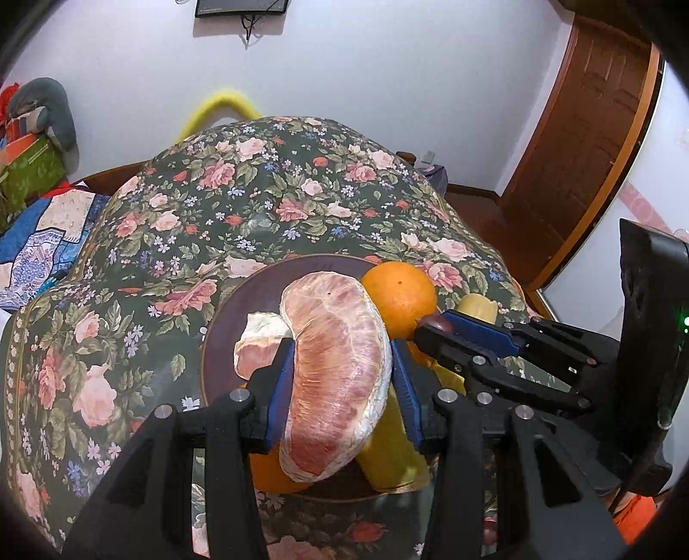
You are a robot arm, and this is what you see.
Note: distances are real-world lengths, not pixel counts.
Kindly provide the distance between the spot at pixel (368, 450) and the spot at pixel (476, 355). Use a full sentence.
The distance from the spot at pixel (368, 450) to the spot at pixel (476, 355) is 75 millimeters.
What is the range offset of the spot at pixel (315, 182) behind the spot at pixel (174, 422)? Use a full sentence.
Seen from the camera, the spot at pixel (315, 182) lies further off than the spot at pixel (174, 422) by about 356 millimeters.
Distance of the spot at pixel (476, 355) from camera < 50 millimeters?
Nope.
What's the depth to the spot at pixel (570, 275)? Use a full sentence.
In this image, the depth of the spot at pixel (570, 275) is roughly 932 millimeters.
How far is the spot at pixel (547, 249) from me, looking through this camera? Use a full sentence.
In camera coordinates, the spot at pixel (547, 249) has a depth of 1552 millimeters.
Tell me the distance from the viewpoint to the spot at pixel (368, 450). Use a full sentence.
Measured from the camera, the spot at pixel (368, 450) is 118 millimeters away.
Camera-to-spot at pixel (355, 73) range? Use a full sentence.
The spot at pixel (355, 73) is at a depth of 1028 millimeters.
